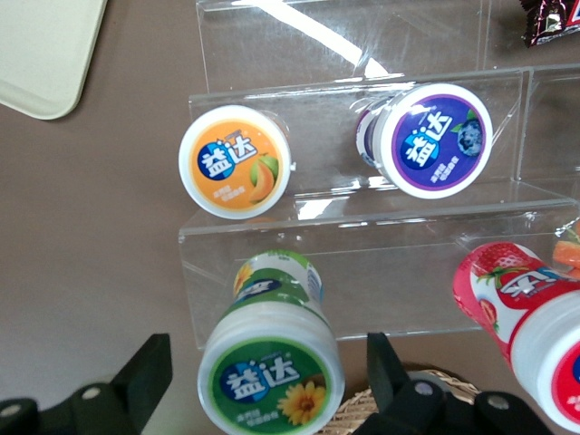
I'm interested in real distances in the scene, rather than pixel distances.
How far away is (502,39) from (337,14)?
0.15 meters

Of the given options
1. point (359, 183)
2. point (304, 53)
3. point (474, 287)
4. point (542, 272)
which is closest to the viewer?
point (542, 272)

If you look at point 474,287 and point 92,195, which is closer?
point 474,287

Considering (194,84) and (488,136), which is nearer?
(488,136)

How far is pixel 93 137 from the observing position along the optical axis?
0.33m

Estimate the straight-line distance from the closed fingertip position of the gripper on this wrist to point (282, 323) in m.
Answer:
0.03

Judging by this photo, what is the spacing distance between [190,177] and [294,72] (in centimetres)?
19.1

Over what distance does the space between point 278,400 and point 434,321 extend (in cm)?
12.5

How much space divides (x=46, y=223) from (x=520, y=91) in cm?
47.8

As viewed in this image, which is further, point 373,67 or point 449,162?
point 373,67

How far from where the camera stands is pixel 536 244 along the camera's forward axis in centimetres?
19.9

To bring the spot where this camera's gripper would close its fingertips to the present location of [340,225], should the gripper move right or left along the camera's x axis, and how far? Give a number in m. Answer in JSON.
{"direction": "right", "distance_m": 0.036}

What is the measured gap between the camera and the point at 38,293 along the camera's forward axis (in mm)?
371

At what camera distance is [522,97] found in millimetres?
320

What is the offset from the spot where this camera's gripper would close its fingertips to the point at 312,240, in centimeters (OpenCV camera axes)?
(2.0, -4.0, 4.6)

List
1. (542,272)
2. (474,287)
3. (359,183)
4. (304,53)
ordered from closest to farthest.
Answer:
(542,272) → (474,287) → (304,53) → (359,183)

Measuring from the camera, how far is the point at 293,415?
13.2 cm

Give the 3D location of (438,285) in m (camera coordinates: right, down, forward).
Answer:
(0.086, 0.041, 0.208)

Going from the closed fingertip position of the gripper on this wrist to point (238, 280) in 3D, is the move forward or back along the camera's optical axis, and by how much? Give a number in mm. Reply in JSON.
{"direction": "forward", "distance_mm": 46}

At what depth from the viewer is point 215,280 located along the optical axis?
20.6 cm

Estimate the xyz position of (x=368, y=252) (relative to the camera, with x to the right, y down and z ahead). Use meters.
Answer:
(0.043, 0.020, 0.203)

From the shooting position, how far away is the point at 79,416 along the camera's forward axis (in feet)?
0.29

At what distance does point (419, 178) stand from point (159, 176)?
257mm

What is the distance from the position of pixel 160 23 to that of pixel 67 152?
15.1 cm

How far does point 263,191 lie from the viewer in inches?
6.76

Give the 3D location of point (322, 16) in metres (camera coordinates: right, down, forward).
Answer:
(0.025, -0.177, 0.304)

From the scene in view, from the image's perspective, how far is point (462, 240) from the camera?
7.90 inches
